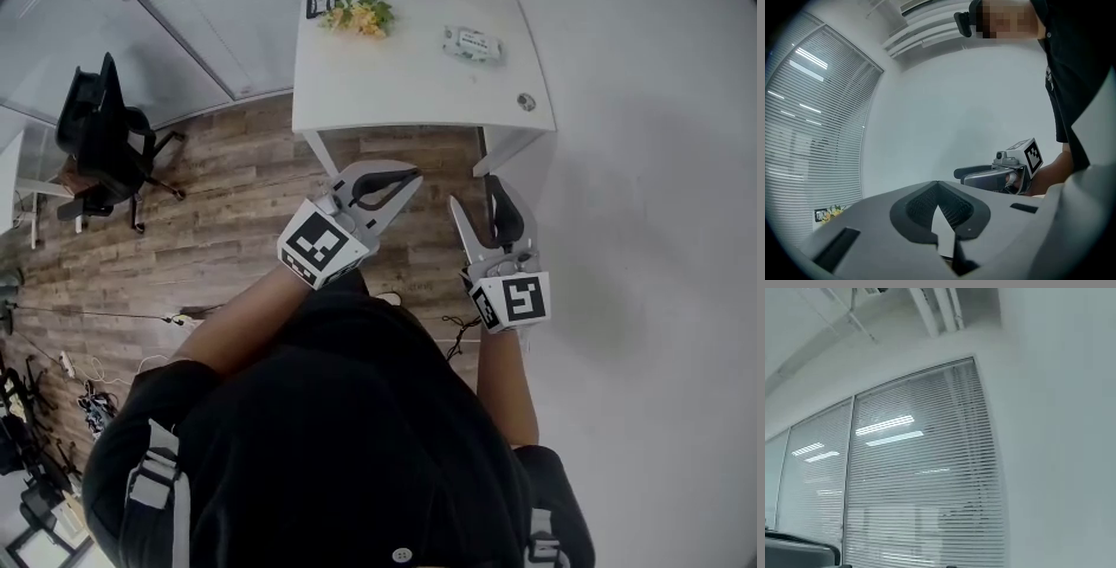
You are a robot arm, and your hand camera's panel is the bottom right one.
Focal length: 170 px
measured depth of the spot at pixel (x=886, y=516) - 1.1m
the spot at pixel (x=850, y=337) depth - 2.4m
distance from the spot at pixel (x=886, y=516) to the spot at pixel (x=874, y=410) - 0.9m
farther object (the spot at pixel (x=857, y=380) | the spot at pixel (x=874, y=410)) - The spot at pixel (x=857, y=380)
